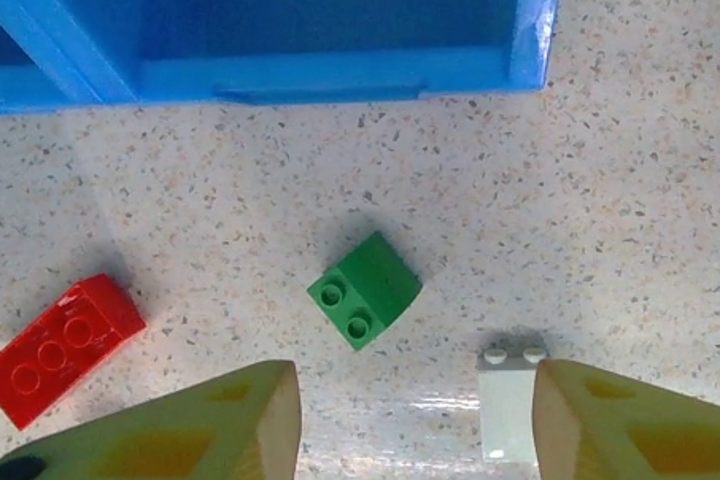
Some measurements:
<question>Panning a tight window horizontally from the white brick near (509, 377) toward the small green brick near (366, 288): is that a pan to the right or left?</question>
<answer>left</answer>
<question>Which direction, right or left, should a viewer glance to move from the red brick near (59, 329) over to the small green brick near (366, 288) in this picture?</question>
<answer>right</answer>
<question>With pixel rows counted downward from the top edge, which has the smaller row number, the white brick near (509, 377) or the small green brick near (366, 288)?</question>
<answer>the small green brick</answer>
<question>Suppose a check flags an error unless the red brick near (59, 329) sits left of the gripper from the camera's view. Would the check pass?</question>
<answer>yes</answer>
<question>If someone viewed this photo upside down, would the small green brick near (366, 288) look higher than the white brick near (509, 377) to them?</question>
<answer>no</answer>
